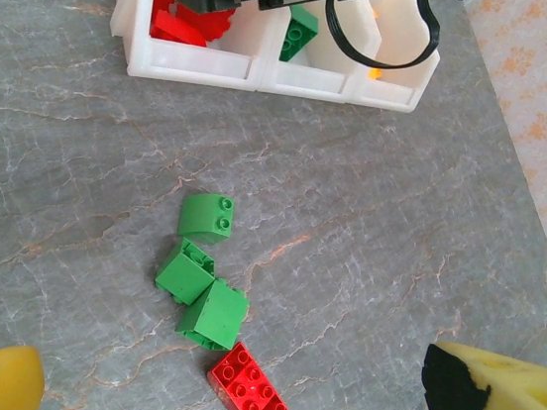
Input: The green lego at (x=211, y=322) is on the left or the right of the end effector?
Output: Left.
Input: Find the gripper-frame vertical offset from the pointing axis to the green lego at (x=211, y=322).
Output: Down 0.105 meters.
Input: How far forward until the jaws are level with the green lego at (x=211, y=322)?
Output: About 0.138 meters.
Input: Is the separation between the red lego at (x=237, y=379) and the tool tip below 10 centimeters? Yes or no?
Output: No.
